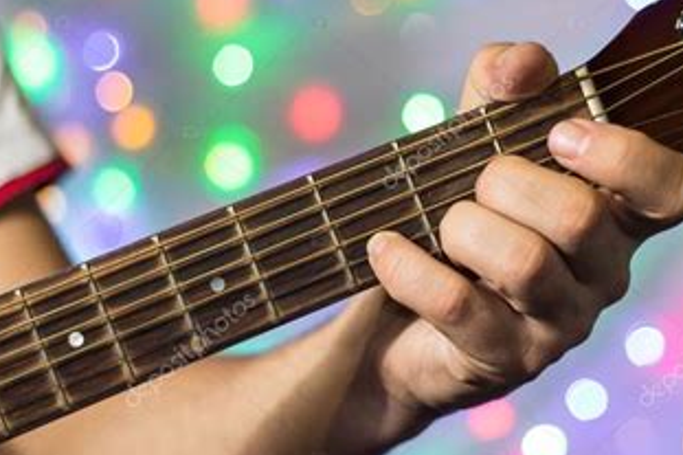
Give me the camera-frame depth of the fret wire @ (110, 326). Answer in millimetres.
It's 866 millimetres away.

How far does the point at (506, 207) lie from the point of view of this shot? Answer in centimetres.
It's 82.5 centimetres away.

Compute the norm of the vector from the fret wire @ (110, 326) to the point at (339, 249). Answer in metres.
I get 0.091 metres.

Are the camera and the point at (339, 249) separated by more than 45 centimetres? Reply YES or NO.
YES

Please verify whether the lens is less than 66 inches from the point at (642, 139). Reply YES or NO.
YES

